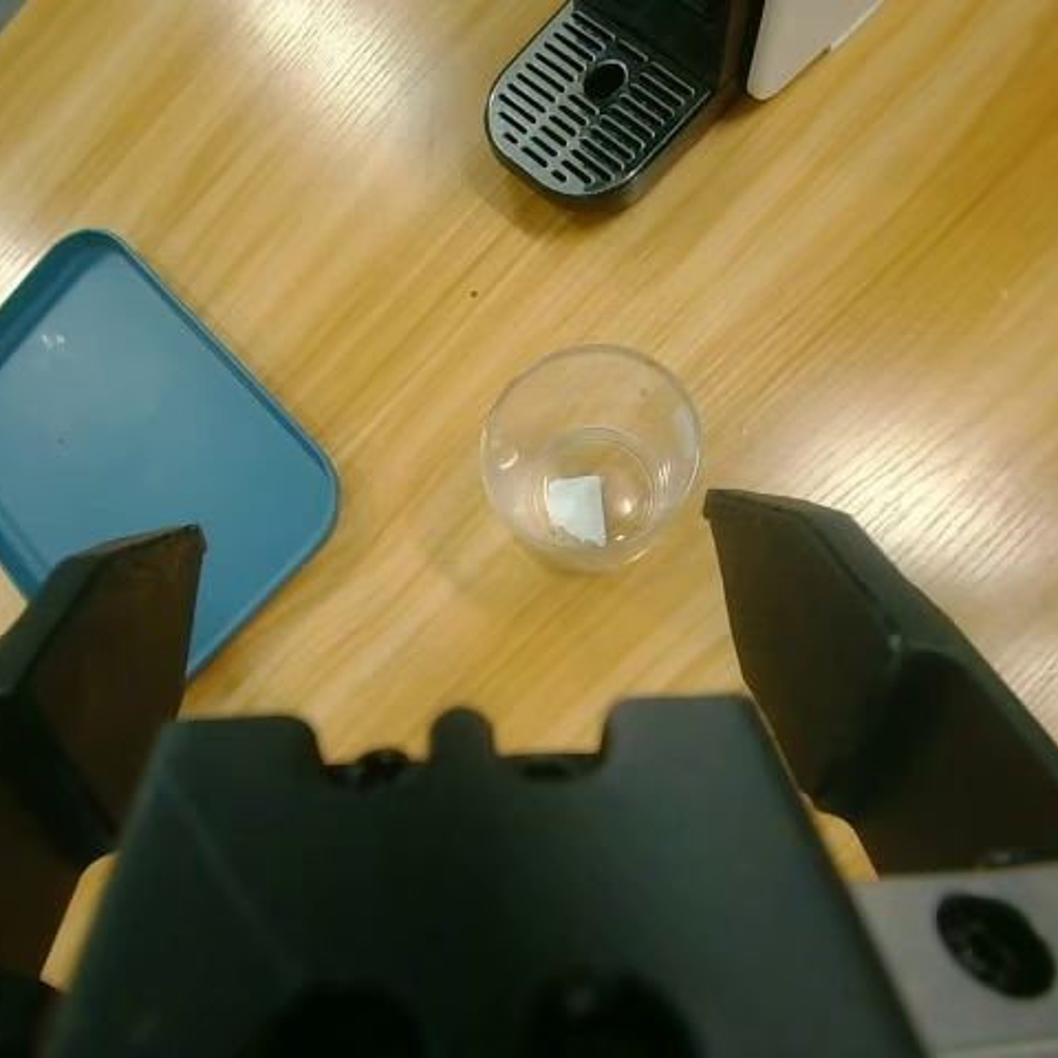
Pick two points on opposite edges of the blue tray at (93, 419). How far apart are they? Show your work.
True size: about 17.1 cm
Opposite edges: (11, 573), (229, 355)
Size in pixels = sqrt((229 - 11)^2 + (573 - 355)^2) = 308 px
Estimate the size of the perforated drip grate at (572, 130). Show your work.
True size: about 7.3 cm
Opposite edges: (536, 180), (636, 43)
Size in pixels = sqrt((636 - 536)^2 + (180 - 43)^2) = 170 px
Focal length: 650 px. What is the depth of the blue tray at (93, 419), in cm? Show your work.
Distance from the camera = focal length * true size / size in pixels = 650 * 17.1 / 308 = 36.1 cm
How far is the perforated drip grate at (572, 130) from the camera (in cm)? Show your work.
Distance from the camera = focal length * true size / size in pixels = 650 * 7.3 / 170 = 27.9 cm
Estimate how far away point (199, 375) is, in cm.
34.9
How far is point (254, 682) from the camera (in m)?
0.33
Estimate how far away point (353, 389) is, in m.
0.33
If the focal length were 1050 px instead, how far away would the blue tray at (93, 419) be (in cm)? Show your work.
Distance from the camera = focal length * true size / size in pixels = 1050 * 17.1 / 308 = 58.3 cm
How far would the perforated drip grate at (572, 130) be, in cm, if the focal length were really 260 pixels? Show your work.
Distance from the camera = focal length * true size / size in pixels = 260 * 7.3 / 170 = 11.2 cm
